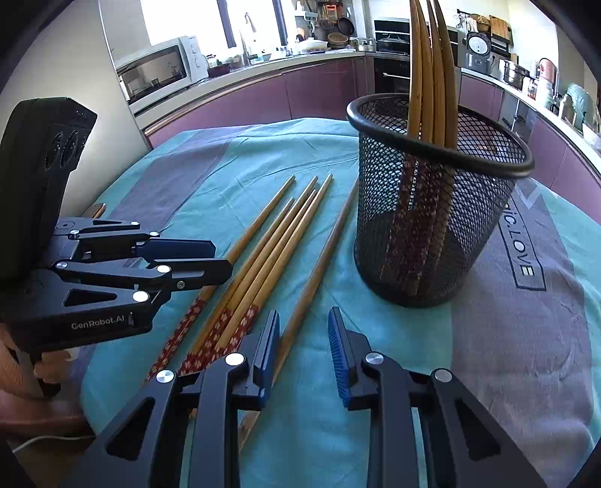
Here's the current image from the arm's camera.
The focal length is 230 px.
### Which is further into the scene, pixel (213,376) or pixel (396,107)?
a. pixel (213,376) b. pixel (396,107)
b. pixel (396,107)

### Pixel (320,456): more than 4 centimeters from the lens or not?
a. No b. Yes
b. Yes

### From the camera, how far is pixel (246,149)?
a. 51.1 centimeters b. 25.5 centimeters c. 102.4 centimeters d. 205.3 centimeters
b. 25.5 centimeters

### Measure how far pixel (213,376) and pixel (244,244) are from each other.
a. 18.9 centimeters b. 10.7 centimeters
b. 10.7 centimeters

